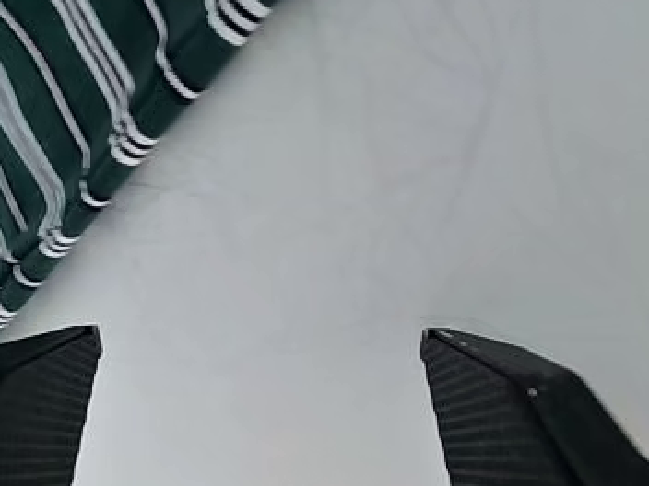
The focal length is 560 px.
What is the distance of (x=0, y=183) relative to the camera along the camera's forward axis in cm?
18.3

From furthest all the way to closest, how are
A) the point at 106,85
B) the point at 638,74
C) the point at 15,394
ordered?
the point at 106,85, the point at 638,74, the point at 15,394

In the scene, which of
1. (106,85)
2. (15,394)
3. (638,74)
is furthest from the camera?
(106,85)

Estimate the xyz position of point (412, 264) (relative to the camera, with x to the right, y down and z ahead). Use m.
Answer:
(0.018, 0.005, 0.120)

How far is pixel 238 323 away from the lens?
0.145m

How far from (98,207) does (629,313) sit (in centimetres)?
13.5

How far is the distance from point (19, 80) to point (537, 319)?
0.158 metres

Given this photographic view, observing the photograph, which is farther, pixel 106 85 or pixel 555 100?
pixel 106 85

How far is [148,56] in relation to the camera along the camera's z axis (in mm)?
140

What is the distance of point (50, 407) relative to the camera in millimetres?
76

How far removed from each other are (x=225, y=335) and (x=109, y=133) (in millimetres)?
63

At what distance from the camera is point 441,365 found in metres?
0.090

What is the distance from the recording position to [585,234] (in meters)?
0.105

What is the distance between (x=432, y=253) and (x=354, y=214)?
0.020 metres

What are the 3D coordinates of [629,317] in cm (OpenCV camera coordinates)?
(5.3, 1.3, 10.2)

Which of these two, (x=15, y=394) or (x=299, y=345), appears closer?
(x=15, y=394)

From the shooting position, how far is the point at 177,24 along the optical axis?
134 millimetres

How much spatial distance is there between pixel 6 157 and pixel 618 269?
176 mm

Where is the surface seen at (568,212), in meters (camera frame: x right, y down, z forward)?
(0.044, -0.005, 0.106)

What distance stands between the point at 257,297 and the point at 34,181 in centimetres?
8.8

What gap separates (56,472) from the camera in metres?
0.078

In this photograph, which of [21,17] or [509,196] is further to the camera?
[21,17]

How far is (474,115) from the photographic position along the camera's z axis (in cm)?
11.3
